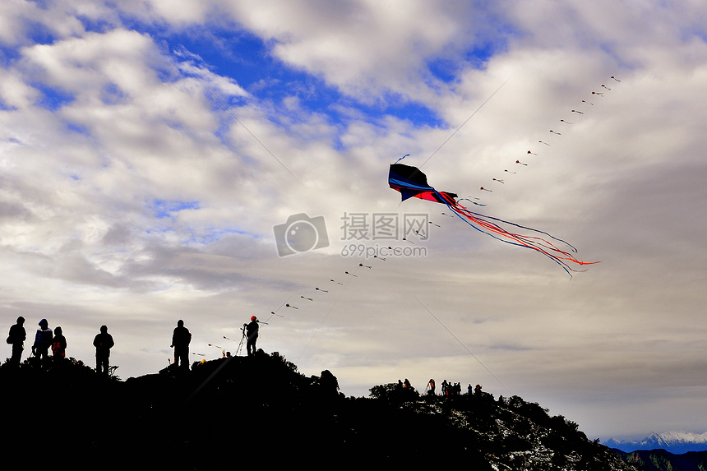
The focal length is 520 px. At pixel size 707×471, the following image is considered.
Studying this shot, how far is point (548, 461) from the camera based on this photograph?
29.3 meters

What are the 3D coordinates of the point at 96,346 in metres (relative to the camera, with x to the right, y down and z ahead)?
(-9.86, 4.26, 19.78)

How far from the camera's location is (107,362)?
20219 mm

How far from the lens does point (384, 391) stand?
39.2m

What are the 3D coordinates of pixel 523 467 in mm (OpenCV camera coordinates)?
(9092, 12416, 27609)

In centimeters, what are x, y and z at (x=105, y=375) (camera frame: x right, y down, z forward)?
(-988, 557, 2055)

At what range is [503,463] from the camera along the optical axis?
1081 inches

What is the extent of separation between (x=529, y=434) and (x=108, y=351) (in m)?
25.7

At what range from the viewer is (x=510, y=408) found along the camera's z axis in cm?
3762

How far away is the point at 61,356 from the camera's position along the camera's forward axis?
20.6 meters

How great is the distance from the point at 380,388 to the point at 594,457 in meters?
15.2

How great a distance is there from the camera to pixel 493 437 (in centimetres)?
3086

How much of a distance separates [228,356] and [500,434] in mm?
17285

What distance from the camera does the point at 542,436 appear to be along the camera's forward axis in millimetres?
33094

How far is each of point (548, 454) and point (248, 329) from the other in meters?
19.5

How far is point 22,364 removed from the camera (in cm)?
2017
